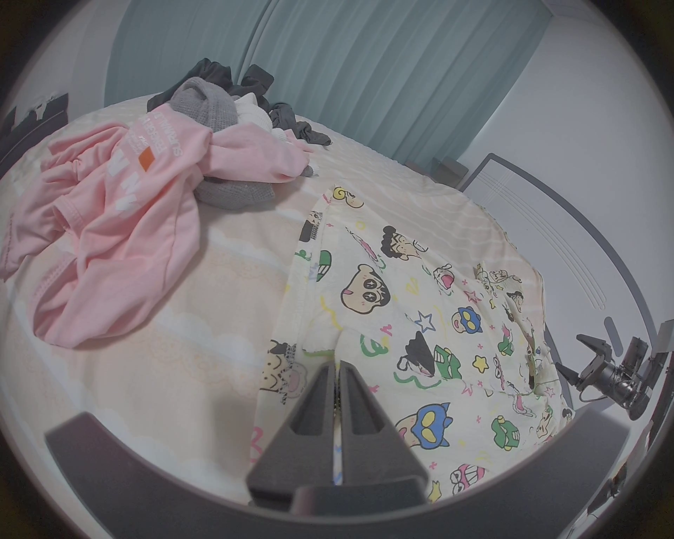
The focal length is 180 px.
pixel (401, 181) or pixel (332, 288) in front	pixel (332, 288)
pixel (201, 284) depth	11cm
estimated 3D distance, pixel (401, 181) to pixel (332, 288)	61cm
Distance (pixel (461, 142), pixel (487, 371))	174cm
